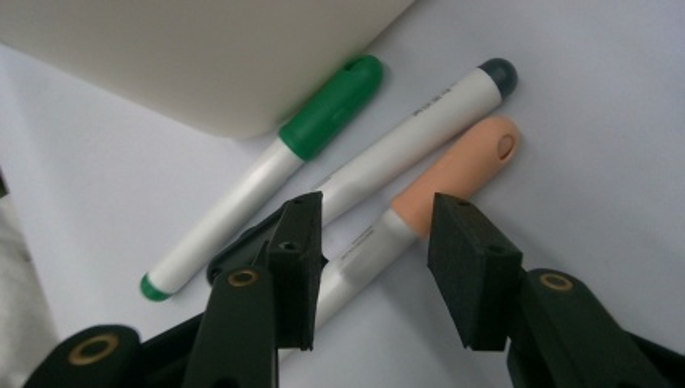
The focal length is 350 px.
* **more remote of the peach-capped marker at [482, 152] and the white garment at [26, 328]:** white garment
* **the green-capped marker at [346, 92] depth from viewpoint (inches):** 5
